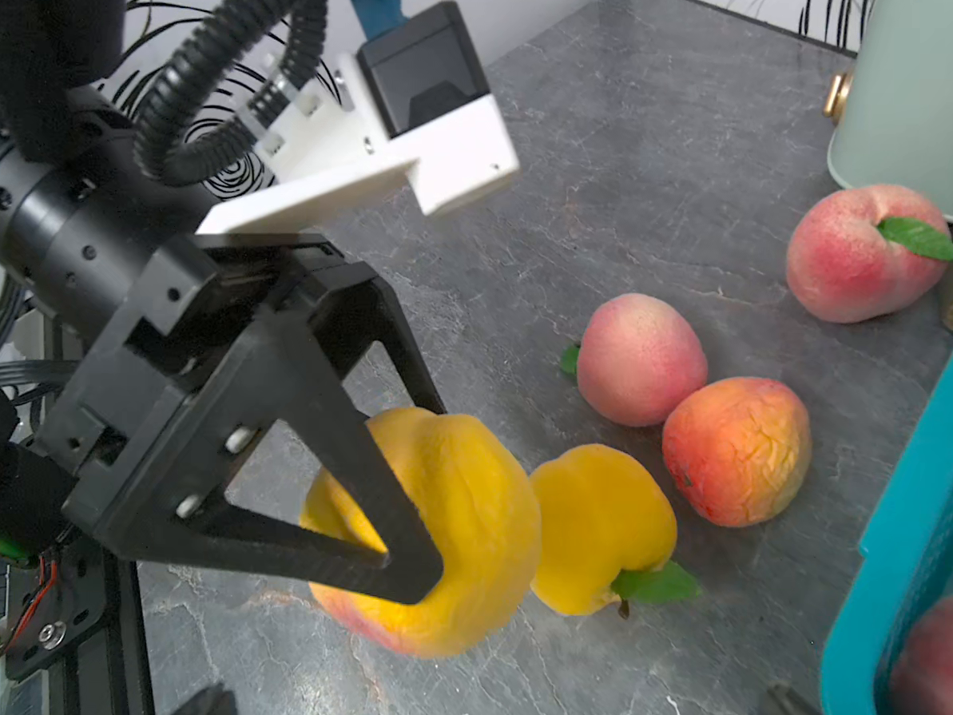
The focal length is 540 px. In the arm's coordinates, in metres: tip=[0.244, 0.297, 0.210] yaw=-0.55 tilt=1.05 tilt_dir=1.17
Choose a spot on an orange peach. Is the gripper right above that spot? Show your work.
Orange peach: pixel (736, 431)
Where the gripper would land: (600, 698)
Gap right in the picture ≈ 0.079 m
Gap up in the picture ≈ 0.101 m
Picture right, in the arm's axes = (cos(yaw), sin(yaw)) = (cos(-0.55), sin(-0.55)) = (0.853, -0.523)
Picture up, in the arm's axes = (-sin(yaw), cos(yaw)) = (0.523, 0.853)
Move = gap right · picture right + gap up · picture up = 0.079 · (0.853, -0.523) + 0.101 · (0.523, 0.853) = (0.120, 0.045) m
Goal = tip + move = (0.244, 0.297) + (0.120, 0.045) = (0.364, 0.342) m
Distance to move = √(0.120² + 0.045²) = 0.128 m
Lined up (within 0.02 m)? 0.128 ≥ 0.02, so no
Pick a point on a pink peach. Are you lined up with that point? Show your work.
Pink peach: pixel (854, 276)
Where the gripper would land: (600, 698)
Gap right in the picture ≈ 0.161 m
Gap up in the picture ≈ 0.188 m
Picture right, in the arm's axes = (cos(yaw), sin(yaw)) = (cos(-0.55), sin(-0.55)) = (0.853, -0.523)
Picture up, in the arm's axes = (-sin(yaw), cos(yaw)) = (0.523, 0.853)
Move = gap right · picture right + gap up · picture up = 0.161 · (0.853, -0.523) + 0.188 · (0.523, 0.853) = (0.236, 0.076) m
Goal = tip + move = (0.244, 0.297) + (0.236, 0.076) = (0.480, 0.373) m
Distance to move = √(0.236² + 0.076²) = 0.248 m
Lined up (within 0.02 m)? 0.248 ≥ 0.02, so no
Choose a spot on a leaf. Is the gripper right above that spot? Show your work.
Leaf: pixel (928, 242)
Where the gripper would land: (600, 698)
Gap right in the picture ≈ 0.195 m
Gap up in the picture ≈ 0.193 m
Picture right, in the arm's axes = (cos(yaw), sin(yaw)) = (cos(-0.55), sin(-0.55)) = (0.853, -0.523)
Picture up, in the arm's axes = (-sin(yaw), cos(yaw)) = (0.523, 0.853)
Move = gap right · picture right + gap up · picture up = 0.195 · (0.853, -0.523) + 0.193 · (0.523, 0.853) = (0.267, 0.063) m
Goal = tip + move = (0.244, 0.297) + (0.267, 0.063) = (0.511, 0.360) m
Distance to move = √(0.267² + 0.063²) = 0.274 m
Lined up (within 0.02 m)? 0.274 ≥ 0.02, so no
